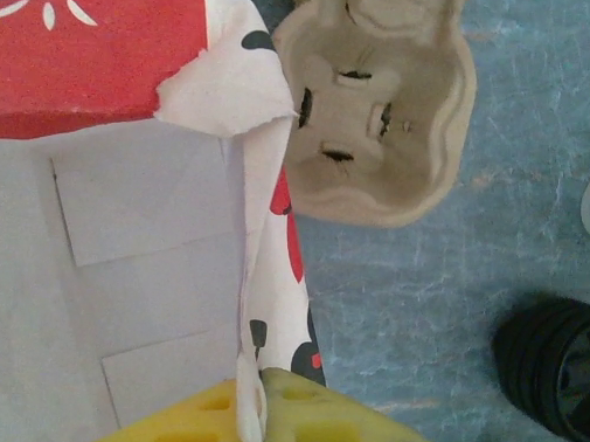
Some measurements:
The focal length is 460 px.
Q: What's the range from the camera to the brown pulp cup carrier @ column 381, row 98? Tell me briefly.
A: 26.5cm, roughly.
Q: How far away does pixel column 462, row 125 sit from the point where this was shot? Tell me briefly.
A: About 23.3cm.
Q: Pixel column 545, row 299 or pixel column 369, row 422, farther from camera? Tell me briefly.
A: My answer is pixel column 545, row 299.
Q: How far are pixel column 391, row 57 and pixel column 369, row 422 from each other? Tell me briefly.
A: ~21.0cm
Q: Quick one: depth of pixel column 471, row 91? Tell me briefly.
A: Depth: 23.0cm.
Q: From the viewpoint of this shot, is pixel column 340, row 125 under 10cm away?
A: no
